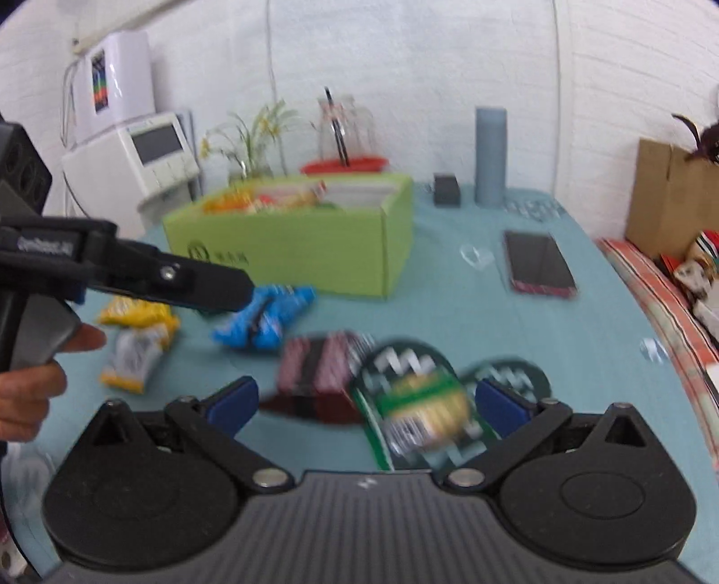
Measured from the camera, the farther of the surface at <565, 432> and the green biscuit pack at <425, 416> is the green biscuit pack at <425, 416>.
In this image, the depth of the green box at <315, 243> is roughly 32.6cm.
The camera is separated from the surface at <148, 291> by 11.1cm.
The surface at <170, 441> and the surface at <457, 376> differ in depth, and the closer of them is the surface at <170, 441>.
